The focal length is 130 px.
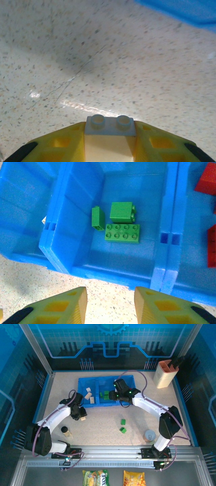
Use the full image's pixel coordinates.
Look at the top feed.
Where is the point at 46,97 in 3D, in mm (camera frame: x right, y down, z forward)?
(-69, 18, 146)

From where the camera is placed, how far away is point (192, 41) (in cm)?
15.8

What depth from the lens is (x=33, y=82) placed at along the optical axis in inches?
5.46

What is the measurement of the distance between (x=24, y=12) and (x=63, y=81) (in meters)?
0.074

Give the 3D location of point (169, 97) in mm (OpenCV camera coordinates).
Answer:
(83, 22, 177)

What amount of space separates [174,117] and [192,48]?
9.8 centimetres

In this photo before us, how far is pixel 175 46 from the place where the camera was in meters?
0.156

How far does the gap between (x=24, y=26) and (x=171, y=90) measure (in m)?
0.182

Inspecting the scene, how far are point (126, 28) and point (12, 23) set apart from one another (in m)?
0.110

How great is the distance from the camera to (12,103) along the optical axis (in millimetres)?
142

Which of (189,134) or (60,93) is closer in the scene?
(60,93)

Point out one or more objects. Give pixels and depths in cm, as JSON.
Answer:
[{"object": "beige brick", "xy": [109, 126], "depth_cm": 8.1}]

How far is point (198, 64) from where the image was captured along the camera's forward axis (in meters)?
0.169

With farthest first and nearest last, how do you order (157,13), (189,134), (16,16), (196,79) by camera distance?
(189,134), (196,79), (157,13), (16,16)

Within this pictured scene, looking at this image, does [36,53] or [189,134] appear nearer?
[36,53]

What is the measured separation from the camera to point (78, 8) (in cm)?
12.5

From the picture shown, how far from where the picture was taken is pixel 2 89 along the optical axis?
0.444 ft

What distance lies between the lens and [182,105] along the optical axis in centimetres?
18.5
